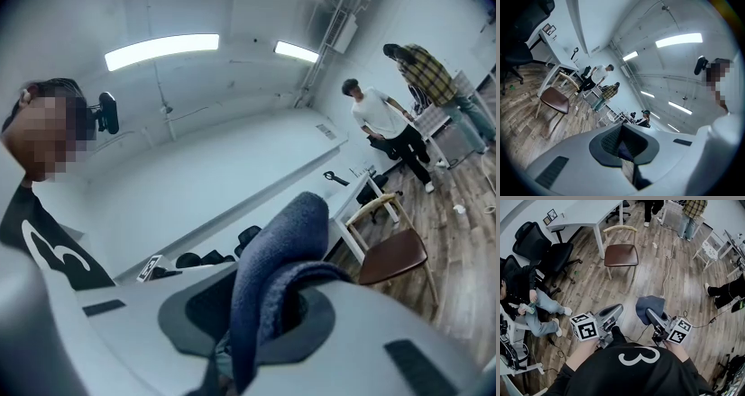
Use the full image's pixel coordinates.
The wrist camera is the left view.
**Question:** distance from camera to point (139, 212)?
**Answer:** 1.515 m

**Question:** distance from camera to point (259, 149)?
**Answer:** 2.290 m

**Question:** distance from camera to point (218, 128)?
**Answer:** 2.369 m

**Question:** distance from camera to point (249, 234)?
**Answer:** 1.619 m

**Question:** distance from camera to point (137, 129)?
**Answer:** 1.586 m

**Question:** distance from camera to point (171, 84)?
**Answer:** 1.491 m

